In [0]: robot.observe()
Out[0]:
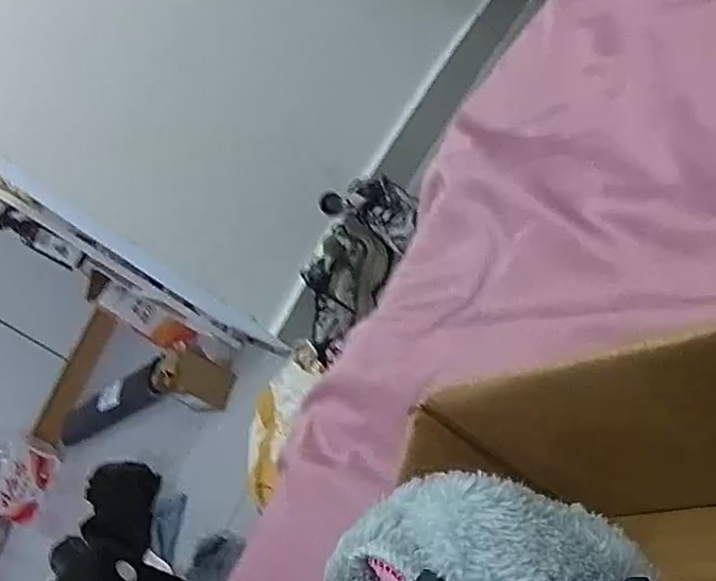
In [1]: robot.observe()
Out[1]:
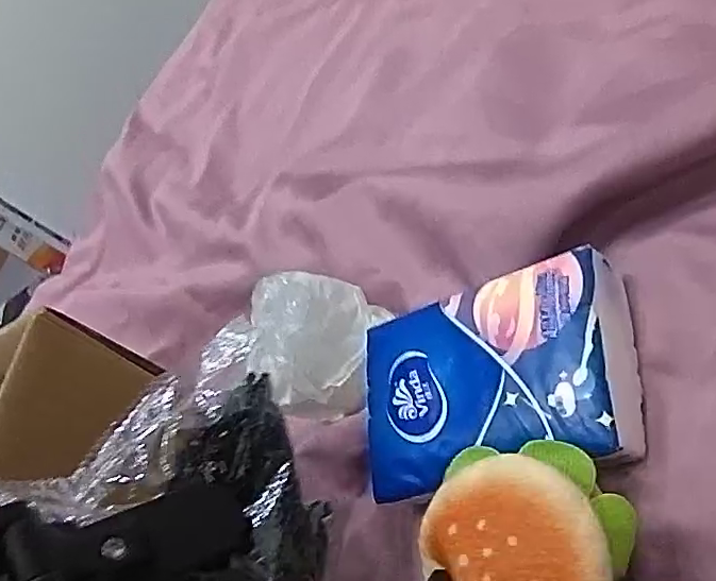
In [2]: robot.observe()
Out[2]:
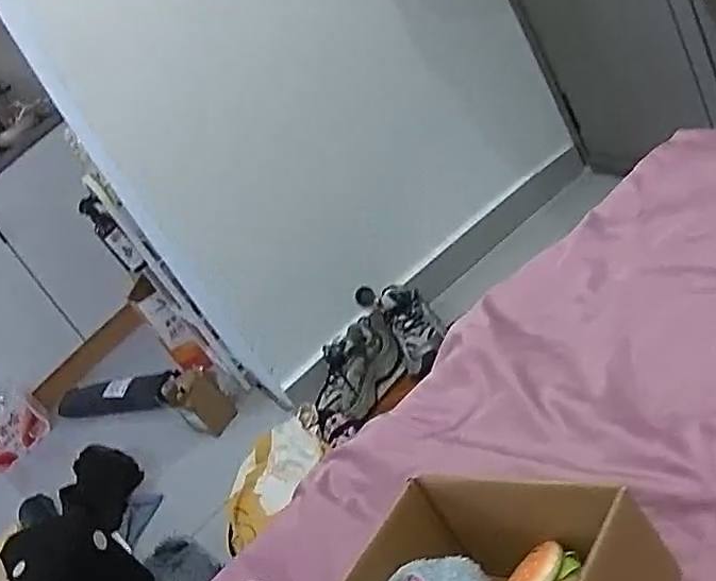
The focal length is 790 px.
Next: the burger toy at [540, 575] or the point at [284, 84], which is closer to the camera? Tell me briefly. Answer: The burger toy at [540, 575] is nearer.
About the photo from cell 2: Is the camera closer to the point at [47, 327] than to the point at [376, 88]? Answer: no
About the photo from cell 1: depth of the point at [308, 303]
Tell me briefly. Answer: Somewhere near 0.7 feet.
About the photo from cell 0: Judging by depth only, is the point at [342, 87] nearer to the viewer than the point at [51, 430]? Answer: yes
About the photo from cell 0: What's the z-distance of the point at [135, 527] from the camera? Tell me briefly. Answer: The point at [135, 527] sits about 4.9 feet away.
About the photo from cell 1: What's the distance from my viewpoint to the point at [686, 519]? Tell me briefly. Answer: 0.5 feet from the camera.
